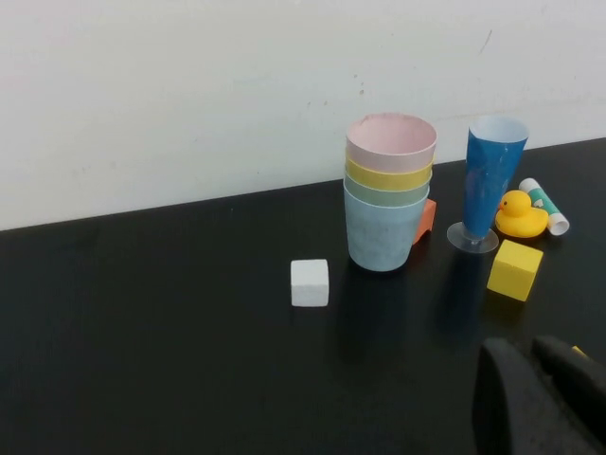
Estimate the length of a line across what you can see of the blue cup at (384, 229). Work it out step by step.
Actual size ≈ 6.5 cm
Endpoints: (347, 227), (416, 231)
Apparent size = √((416 − 347)² + (231 − 227)²) = 69 px
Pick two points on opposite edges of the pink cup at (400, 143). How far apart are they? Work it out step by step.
Actual size ≈ 8.0 cm
Endpoints: (347, 143), (435, 143)
Apparent size = 435 − 347 = 88 px
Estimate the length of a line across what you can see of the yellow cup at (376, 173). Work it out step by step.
Actual size ≈ 7.1 cm
Endpoints: (347, 172), (429, 177)
Apparent size = √((429 − 347)² + (177 − 172)²) = 82 px
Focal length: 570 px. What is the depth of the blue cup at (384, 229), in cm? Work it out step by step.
Distance = focal length × actual size / apparent size = 570 × 6.5 / 69 = 53.7 cm
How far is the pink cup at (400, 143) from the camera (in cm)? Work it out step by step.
Distance = focal length × actual size / apparent size = 570 × 8.0 / 88 = 51.8 cm
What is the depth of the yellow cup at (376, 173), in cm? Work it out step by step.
Distance = focal length × actual size / apparent size = 570 × 7.1 / 82 = 49.4 cm
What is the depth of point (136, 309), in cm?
51.9
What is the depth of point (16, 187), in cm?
59.3
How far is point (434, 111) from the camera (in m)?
0.707
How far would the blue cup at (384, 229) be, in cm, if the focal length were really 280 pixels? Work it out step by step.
Distance = focal length × actual size / apparent size = 280 × 6.5 / 69 = 26.4 cm
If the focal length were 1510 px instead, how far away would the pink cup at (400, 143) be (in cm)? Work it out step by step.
Distance = focal length × actual size / apparent size = 1510 × 8.0 / 88 = 137.3 cm
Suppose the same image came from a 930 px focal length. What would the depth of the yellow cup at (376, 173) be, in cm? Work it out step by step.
Distance = focal length × actual size / apparent size = 930 × 7.1 / 82 = 80.5 cm
